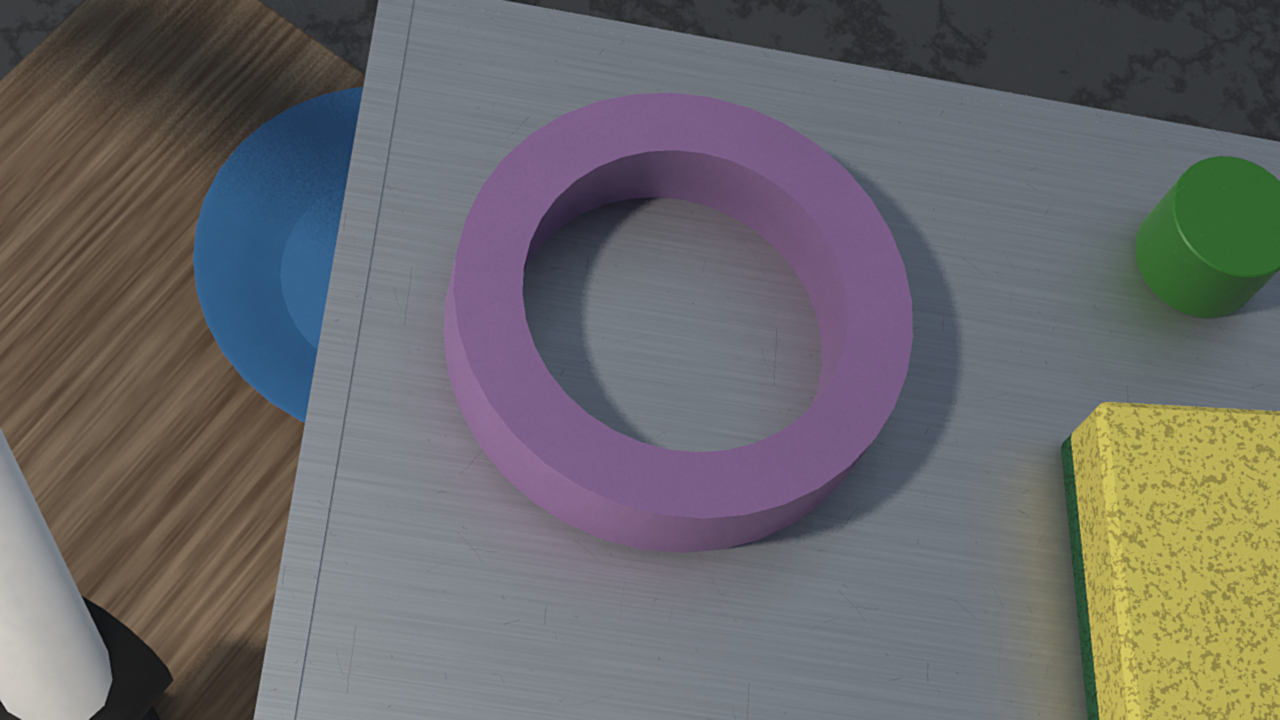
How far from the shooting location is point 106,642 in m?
0.800

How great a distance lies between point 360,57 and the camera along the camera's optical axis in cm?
201.8

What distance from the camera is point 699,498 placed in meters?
0.486

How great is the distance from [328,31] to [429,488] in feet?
5.167

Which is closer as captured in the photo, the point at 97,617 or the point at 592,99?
the point at 592,99

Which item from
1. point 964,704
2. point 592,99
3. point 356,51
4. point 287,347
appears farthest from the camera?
point 356,51

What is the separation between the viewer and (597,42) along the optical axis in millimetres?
556

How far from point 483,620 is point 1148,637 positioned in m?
0.148

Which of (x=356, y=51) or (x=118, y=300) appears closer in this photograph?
(x=118, y=300)

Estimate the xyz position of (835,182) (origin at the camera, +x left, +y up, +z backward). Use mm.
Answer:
(-46, 42, -524)

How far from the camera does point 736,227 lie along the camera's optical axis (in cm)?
54.2

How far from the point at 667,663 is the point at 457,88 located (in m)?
0.152

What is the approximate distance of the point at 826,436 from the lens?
0.497 m

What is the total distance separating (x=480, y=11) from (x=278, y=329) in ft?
1.577

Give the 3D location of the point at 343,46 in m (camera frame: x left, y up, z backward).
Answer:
(0.271, 0.287, -2.019)

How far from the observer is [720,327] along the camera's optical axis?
0.530 meters

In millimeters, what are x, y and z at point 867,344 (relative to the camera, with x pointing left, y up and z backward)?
(-52, 4, -508)

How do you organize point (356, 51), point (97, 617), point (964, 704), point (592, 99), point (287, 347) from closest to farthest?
point (964, 704)
point (592, 99)
point (97, 617)
point (287, 347)
point (356, 51)

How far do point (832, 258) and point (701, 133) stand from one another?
43mm

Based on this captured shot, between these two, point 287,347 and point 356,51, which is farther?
point 356,51

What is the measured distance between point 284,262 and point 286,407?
0.083 m

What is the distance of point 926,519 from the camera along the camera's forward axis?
52.0 centimetres

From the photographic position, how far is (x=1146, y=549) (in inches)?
19.60
